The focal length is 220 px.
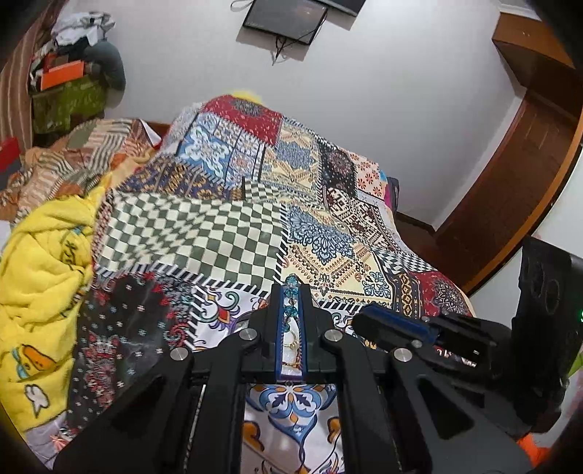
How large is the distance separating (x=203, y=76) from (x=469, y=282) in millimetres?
2044

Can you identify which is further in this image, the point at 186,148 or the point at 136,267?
the point at 186,148

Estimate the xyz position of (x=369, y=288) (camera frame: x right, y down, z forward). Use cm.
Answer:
(10.8, 7.5, 29.6)

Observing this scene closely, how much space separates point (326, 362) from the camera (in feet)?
0.222

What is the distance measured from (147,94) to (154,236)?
142.2 cm

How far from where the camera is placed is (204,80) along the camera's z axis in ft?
3.422

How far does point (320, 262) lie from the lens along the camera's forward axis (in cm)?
29.5

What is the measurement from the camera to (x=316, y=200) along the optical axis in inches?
22.86

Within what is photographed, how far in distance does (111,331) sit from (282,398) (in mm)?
191

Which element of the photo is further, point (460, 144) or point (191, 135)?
point (460, 144)

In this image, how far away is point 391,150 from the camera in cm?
149.2

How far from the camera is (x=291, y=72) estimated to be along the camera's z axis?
107.9cm

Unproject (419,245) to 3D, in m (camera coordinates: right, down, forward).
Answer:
(1.180, 0.095, 1.852)

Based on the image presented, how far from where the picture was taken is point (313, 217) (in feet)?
1.299

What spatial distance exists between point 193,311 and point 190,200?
163mm

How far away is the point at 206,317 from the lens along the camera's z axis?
19.3cm

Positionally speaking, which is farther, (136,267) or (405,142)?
(405,142)

